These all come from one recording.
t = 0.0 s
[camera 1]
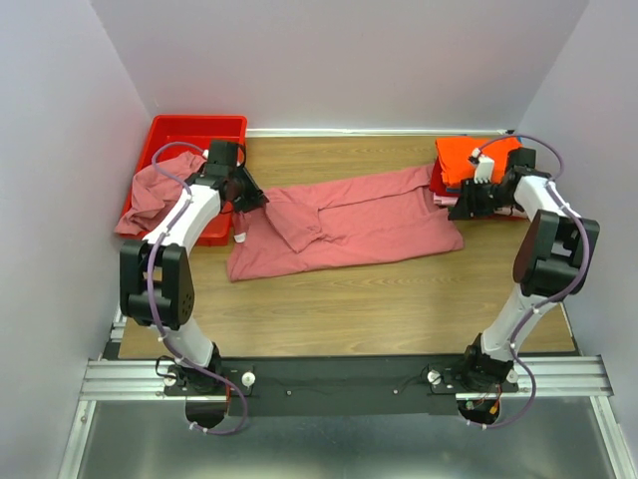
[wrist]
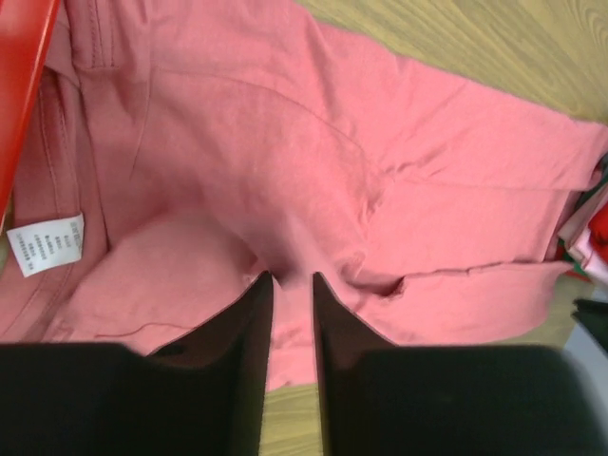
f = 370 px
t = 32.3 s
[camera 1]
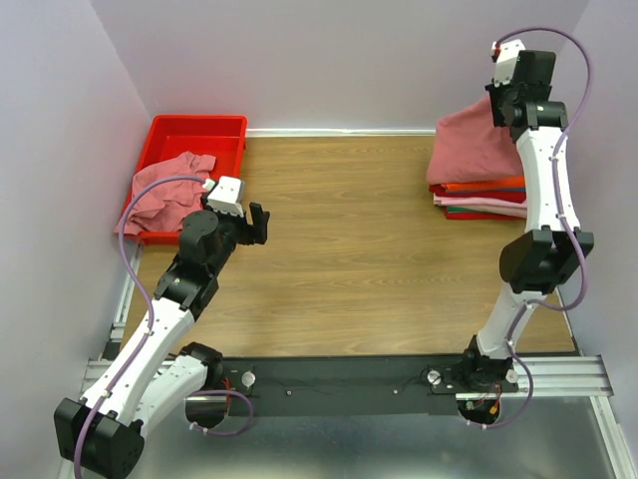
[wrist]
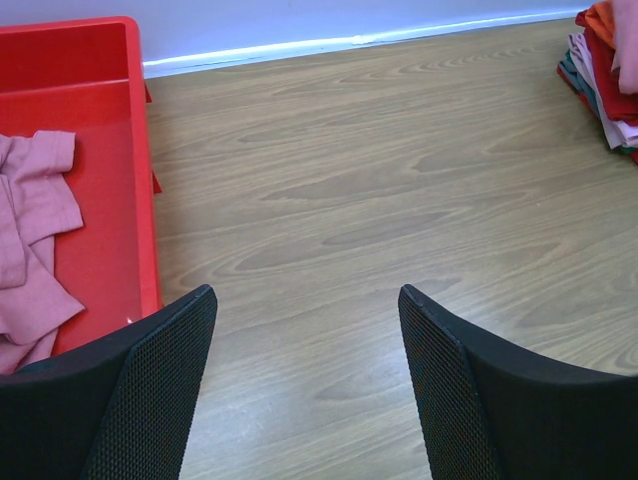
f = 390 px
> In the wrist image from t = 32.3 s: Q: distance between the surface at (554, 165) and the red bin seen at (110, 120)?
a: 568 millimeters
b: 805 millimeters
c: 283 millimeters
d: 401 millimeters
a
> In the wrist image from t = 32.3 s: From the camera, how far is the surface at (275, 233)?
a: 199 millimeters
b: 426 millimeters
b
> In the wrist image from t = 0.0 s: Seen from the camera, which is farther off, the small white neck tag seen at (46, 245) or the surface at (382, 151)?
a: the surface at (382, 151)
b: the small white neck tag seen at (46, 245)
a
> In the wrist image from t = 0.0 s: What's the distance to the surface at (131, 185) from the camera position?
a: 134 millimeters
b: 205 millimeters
b
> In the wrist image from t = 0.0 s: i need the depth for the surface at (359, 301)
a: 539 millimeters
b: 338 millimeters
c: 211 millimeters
b
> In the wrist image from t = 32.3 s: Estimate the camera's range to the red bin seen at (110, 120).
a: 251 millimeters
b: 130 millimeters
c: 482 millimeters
c
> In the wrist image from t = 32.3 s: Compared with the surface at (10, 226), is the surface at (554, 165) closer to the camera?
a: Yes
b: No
b
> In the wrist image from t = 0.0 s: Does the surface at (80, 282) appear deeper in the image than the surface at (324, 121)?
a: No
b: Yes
a
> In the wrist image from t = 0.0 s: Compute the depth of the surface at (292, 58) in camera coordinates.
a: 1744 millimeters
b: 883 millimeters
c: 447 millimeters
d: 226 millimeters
d
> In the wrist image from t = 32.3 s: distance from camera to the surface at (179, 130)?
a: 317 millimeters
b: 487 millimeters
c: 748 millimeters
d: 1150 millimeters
b
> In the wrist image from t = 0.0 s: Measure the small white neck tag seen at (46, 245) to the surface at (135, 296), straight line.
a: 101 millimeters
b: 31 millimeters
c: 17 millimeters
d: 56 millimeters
d
